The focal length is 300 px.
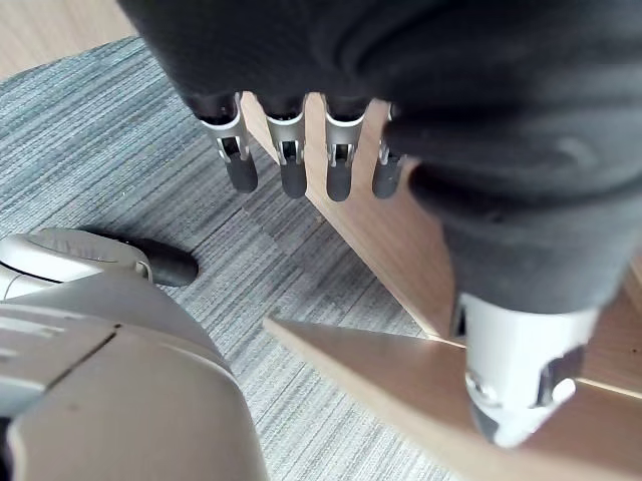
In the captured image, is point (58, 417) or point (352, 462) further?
point (352, 462)

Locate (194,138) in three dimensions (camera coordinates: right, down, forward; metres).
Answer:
(-0.252, -0.204, 0.563)

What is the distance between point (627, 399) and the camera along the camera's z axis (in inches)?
4.83

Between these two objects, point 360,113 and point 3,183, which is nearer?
point 360,113

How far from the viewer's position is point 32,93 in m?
0.471

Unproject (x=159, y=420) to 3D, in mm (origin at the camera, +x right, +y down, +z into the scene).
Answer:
(-56, 56, 100)

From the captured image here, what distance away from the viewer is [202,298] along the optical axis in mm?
550

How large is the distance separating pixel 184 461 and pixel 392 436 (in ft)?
2.330

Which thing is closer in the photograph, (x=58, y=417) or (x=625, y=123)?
(x=625, y=123)

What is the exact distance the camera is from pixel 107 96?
512 mm

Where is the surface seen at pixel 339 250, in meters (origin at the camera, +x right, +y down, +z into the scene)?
(0.020, 0.001, 0.666)

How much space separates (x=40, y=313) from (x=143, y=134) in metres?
0.495

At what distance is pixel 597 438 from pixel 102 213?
62.3 centimetres

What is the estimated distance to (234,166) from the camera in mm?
145

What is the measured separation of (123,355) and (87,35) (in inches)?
21.50

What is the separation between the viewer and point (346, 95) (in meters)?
0.063

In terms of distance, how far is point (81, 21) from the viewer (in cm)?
41.1

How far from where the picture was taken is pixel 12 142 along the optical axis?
0.459 m

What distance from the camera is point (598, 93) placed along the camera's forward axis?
33 mm

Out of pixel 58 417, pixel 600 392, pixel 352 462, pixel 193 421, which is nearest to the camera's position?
pixel 58 417

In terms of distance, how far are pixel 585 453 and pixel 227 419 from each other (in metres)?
0.124

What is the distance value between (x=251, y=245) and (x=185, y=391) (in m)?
0.488

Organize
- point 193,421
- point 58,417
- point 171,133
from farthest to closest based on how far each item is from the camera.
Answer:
point 171,133 > point 193,421 > point 58,417
